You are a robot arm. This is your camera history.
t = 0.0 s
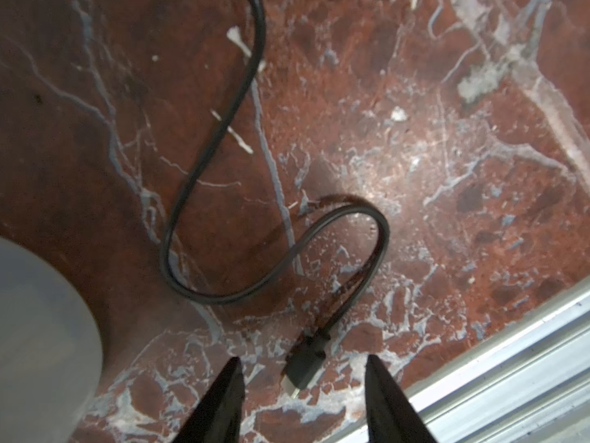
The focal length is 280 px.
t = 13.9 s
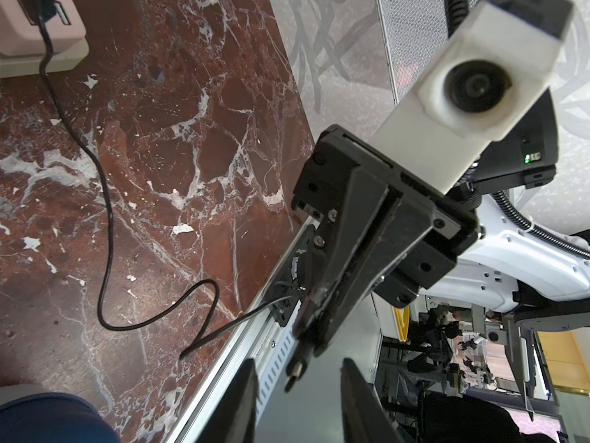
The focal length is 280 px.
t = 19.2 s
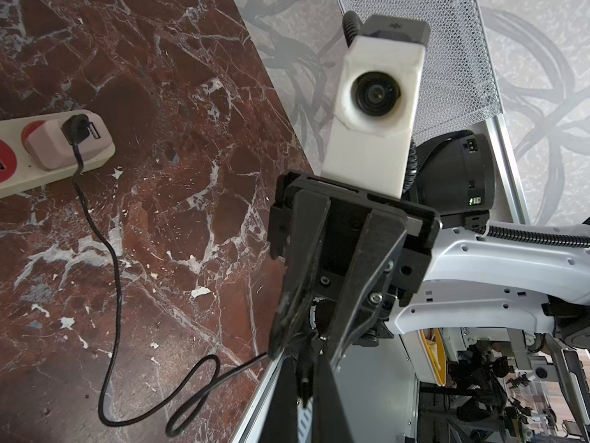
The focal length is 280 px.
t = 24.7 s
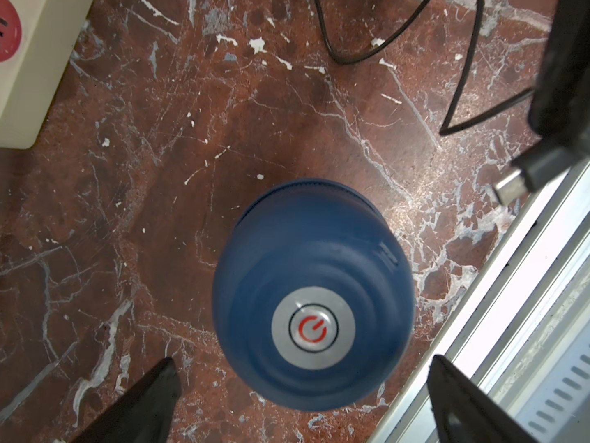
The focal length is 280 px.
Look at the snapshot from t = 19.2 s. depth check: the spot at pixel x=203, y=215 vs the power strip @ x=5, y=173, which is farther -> the spot at pixel x=203, y=215
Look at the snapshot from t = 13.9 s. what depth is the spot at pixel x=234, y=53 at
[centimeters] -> 42.9 cm
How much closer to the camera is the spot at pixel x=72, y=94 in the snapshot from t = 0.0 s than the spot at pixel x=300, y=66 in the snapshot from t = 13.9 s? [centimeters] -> 56.4 cm
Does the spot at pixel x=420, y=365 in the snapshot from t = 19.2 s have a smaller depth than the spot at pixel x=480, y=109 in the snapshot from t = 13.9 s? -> no
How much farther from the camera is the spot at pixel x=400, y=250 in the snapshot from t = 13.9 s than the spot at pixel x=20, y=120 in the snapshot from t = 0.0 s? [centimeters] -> 4.5 cm
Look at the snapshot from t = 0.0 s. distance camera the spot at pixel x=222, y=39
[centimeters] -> 7.4 cm
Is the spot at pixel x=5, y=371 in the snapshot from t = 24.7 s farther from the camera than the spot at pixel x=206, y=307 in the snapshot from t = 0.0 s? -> yes
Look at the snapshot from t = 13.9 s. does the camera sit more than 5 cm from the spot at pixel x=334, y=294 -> yes
